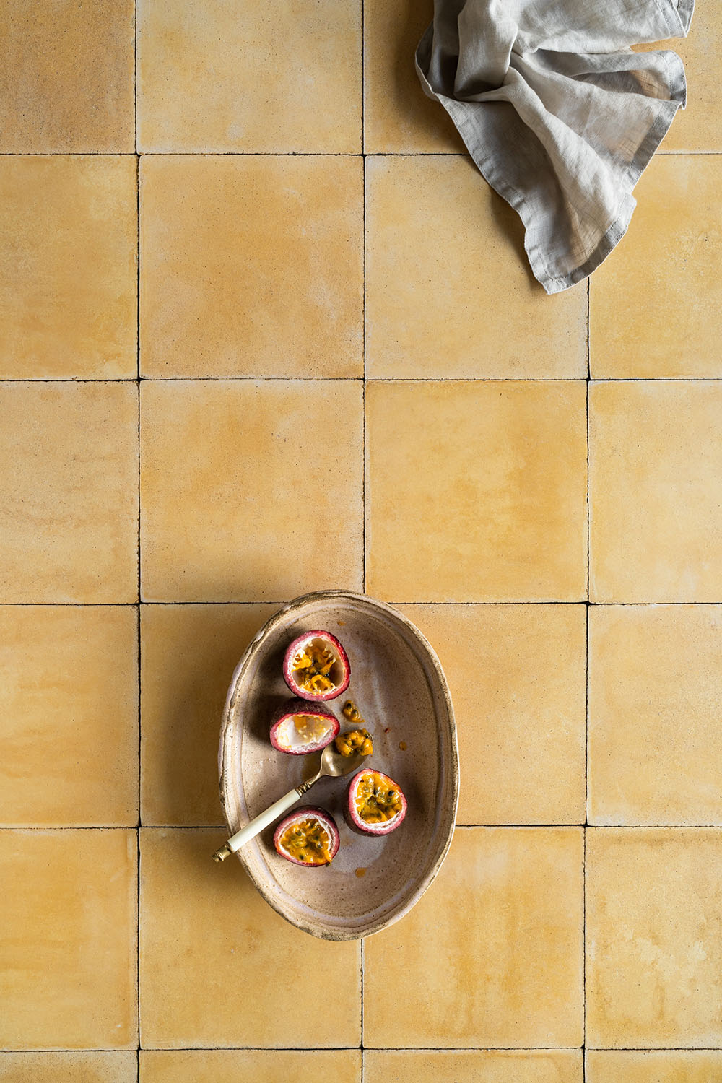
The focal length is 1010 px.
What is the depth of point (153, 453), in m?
0.84
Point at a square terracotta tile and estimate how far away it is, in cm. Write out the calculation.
Position in the image: (251, 266)
Edge pixels: (141, 244), (362, 289)
Size in pixels = √((362 - 141)² + (289 - 244)²) = 226 px
True size ≈ 18.7 cm
Distance from the camera = focal length × true size / size in pixels = 1010 × 18.7 / 226 = 83.6 cm
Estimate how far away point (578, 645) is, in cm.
84.7
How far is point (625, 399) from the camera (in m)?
0.85
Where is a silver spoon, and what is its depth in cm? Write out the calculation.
Position in the image: (292, 797)
Edge pixels: (214, 859), (370, 753)
Size in pixels = √((370 - 214)² + (859 - 753)²) = 189 px
True size ≈ 14.6 cm
Distance from the camera = focal length × true size / size in pixels = 1010 × 14.6 / 189 = 78.0 cm
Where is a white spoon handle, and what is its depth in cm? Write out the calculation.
Position in the image: (260, 822)
Edge pixels: (214, 859), (314, 779)
Size in pixels = √((314 - 214)² + (859 - 779)²) = 128 px
True size ≈ 9.7 cm
Distance from the camera = focal length × true size / size in pixels = 1010 × 9.7 / 128 = 76.5 cm
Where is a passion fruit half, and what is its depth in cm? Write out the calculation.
Position in the image: (316, 666)
Edge pixels: (305, 632), (327, 699)
Size in pixels = √((327 - 305)² + (699 - 632)²) = 71 px
True size ≈ 5.5 cm
Distance from the camera = focal length × true size / size in pixels = 1010 × 5.5 / 71 = 78.2 cm
